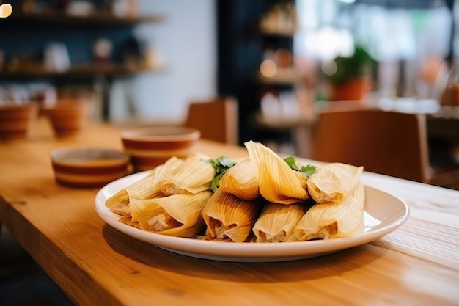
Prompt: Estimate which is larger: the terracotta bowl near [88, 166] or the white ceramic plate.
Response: the white ceramic plate

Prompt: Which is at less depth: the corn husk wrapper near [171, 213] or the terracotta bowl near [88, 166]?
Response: the corn husk wrapper

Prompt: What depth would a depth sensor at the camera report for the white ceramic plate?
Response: 719 millimetres

